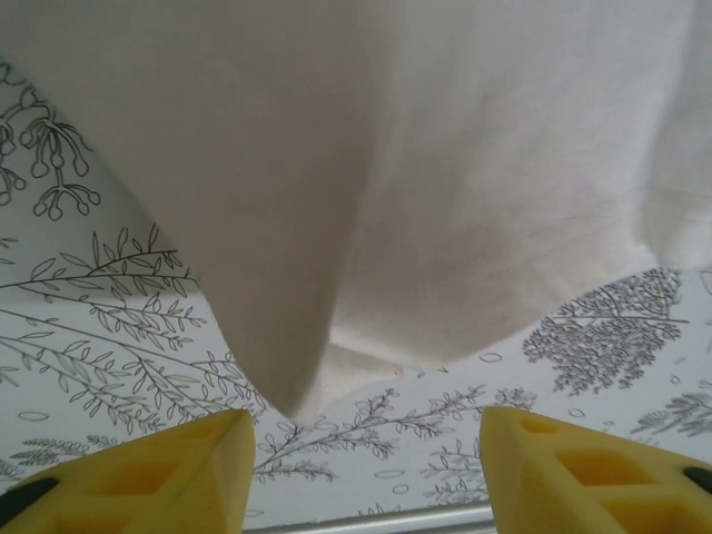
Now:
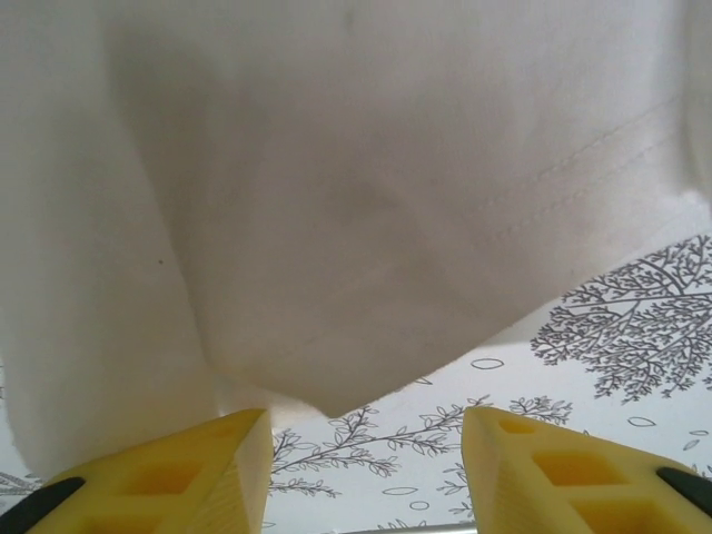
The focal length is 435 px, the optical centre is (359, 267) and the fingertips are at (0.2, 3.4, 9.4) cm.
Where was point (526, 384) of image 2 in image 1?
[512, 377]
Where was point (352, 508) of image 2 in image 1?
[342, 493]
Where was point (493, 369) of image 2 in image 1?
[493, 363]
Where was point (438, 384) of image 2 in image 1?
[452, 372]
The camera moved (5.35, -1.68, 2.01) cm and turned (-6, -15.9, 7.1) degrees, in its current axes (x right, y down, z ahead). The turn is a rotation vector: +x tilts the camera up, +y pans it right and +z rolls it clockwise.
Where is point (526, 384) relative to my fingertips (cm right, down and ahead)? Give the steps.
In image 1: (512, 377)
Lens distortion: small
Without the rotation = (512, 377) rotated by (6, 15.9, -7.1) degrees = (674, 312)
Disparity in x = 674 - 526 = 148 px
Pixels from centre = 674 - 359 = 315 px
Depth = (focal length * move right - pixels from centre * move ahead) / disparity = (435 * 5.35 - 315 * 2.01) / 148 = (2327.25 - 633.15) / 148 = 1694.1 / 148 = 11.4 cm
Right of the camera = (x - centre x) * depth / focal length = (526 - 359) * 11.4 / 435 = 4.4 cm
Down from the camera = (y - centre y) * depth / focal length = (384 - 267) * 11.4 / 435 = 3.1 cm
From the fingertips = (right, down, depth) - fingertips = (4.4, 3.1, 11.4) - (0.2, 3.4, 9.4) = (4.2, -0.3, 2.0) cm
Is that point where the fingertips would close? no
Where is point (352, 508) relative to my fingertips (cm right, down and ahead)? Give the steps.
In image 1: (342, 493)
Lens distortion: small
Without the rotation = (342, 493) rotated by (6, 15.9, -7.1) degrees = (488, 438)
Disparity in x = 488 - 352 = 136 px
Pixels from centre = 488 - 359 = 129 px
Depth = (focal length * move right - pixels from centre * move ahead) / disparity = (435 * 5.35 - 129 * 2.01) / 136 = (2327.25 - 259.29) / 136 = 2067.96 / 136 = 15.2 cm
Right of the camera = (x - centre x) * depth / focal length = (352 - 359) * 15.2 / 435 = -0.2 cm
Down from the camera = (y - centre y) * depth / focal length = (508 - 267) * 15.2 / 435 = 8.4 cm
From the fingertips = (right, down, depth) - fingertips = (-0.2, 8.4, 15.2) - (0.2, 3.4, 9.4) = (-0.4, 5.0, 5.8) cm
Is that point where the fingertips would close? no
